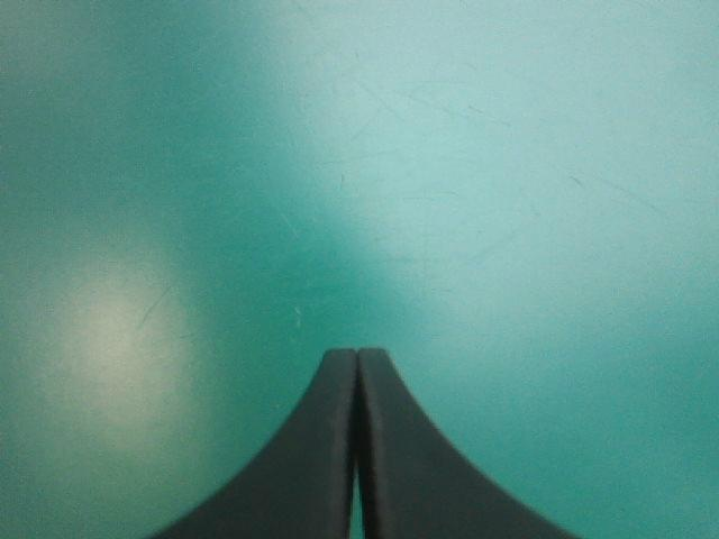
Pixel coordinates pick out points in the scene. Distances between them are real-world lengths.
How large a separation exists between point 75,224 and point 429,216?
171 mm

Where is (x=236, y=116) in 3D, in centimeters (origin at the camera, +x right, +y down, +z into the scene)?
(-5.7, -6.1, 27.0)

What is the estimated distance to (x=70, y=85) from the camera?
26.7 cm

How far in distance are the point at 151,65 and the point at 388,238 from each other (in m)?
0.141

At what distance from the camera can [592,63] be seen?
0.274 meters

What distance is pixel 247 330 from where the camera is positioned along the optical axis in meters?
0.272

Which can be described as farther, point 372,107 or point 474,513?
point 372,107

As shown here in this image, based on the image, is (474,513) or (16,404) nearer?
(474,513)

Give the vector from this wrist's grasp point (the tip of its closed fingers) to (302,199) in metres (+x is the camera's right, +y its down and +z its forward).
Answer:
(-0.027, -0.052, 0.152)

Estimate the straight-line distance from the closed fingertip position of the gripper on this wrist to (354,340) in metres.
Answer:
0.154

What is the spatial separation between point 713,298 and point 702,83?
4.16 inches

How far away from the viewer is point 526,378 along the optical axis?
275 millimetres

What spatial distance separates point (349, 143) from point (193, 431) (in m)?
0.160

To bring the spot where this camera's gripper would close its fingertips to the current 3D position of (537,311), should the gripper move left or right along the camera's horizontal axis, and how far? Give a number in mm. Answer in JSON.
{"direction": "right", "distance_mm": 89}

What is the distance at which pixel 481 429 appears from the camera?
0.900 feet

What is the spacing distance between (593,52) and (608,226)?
0.281 feet

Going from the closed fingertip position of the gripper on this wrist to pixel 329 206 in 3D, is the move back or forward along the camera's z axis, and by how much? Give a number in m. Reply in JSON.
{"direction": "forward", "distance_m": 0.152}

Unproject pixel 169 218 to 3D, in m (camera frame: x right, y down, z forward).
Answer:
(-0.090, -0.011, 0.270)

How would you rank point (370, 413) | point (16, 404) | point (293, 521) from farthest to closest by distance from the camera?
point (16, 404) > point (370, 413) > point (293, 521)

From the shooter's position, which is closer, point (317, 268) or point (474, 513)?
point (474, 513)

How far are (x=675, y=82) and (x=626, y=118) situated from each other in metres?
0.030

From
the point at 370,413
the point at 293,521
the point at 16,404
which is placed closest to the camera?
the point at 293,521

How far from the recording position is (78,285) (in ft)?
0.883

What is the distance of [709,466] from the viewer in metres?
0.276

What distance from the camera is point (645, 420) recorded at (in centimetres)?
27.5

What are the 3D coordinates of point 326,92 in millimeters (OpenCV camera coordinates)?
(-14, -73, 271)

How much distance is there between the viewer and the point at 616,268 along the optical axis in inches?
10.83
